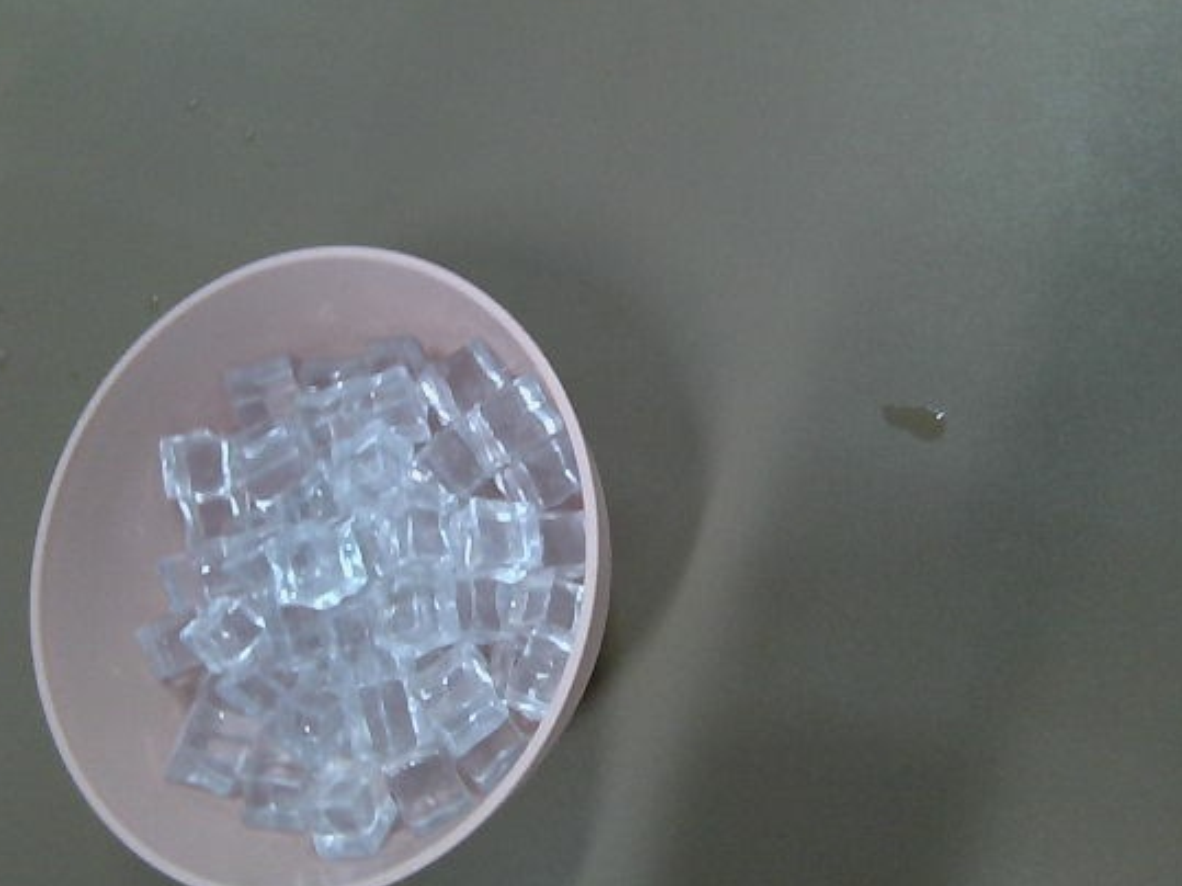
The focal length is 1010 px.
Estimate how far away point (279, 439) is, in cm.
37.3
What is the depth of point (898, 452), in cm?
36.0
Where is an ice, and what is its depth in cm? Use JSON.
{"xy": [428, 790], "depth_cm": 33.4}
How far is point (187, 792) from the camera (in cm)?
36.0
